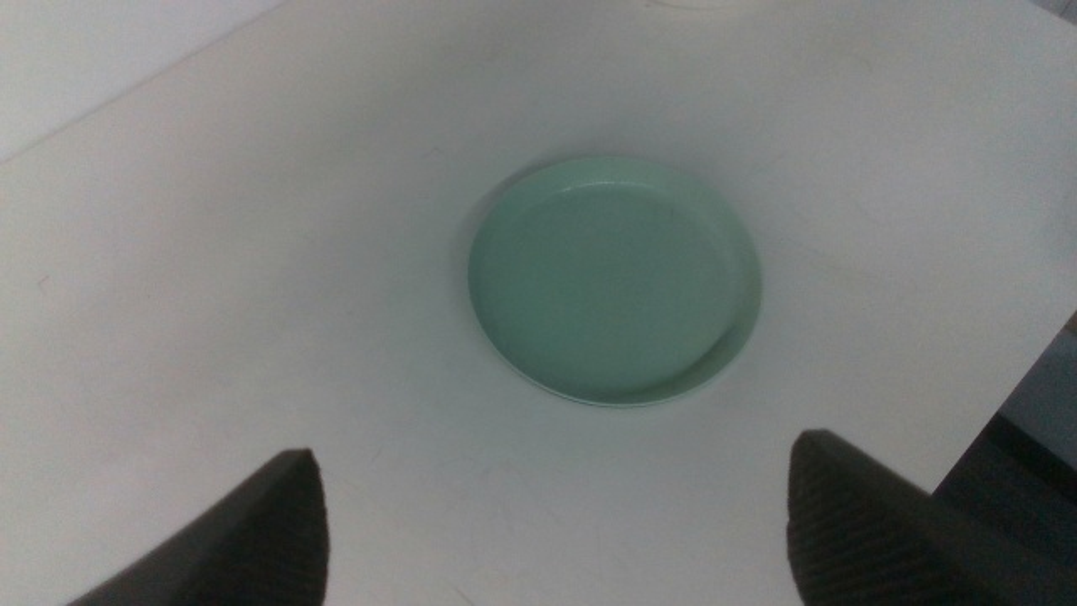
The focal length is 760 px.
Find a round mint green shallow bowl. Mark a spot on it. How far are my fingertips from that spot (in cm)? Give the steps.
Where the fingertips would meet: at (570, 490), depth ≈ 11.9 cm
Round mint green shallow bowl: at (615, 287), depth ≈ 49.7 cm
Forward = object depth - fingertip depth = 49.7 - 11.9 = 37.8 cm
Right of the fingertips ≈ 4.1 cm
Down from the fingertips ≈ -4.2 cm
Straight-line distance = √(forward² + right² + down²) = √(37.8² + 4.1² + (-4.2)²) = 38.3 cm
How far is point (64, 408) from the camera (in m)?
0.469
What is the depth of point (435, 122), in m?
0.585
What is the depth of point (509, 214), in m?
0.525
